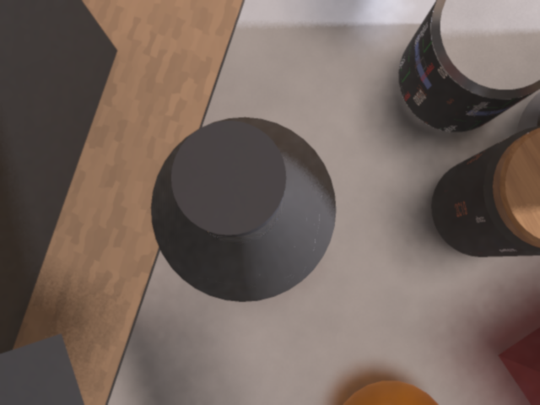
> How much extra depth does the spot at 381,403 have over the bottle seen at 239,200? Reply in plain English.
I'd say 9.4 inches.
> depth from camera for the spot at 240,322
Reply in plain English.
Roughly 19.5 inches.
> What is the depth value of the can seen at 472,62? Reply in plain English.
The camera is 15.6 inches from the can seen at 472,62.
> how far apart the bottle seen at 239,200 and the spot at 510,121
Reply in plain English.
13.9 inches
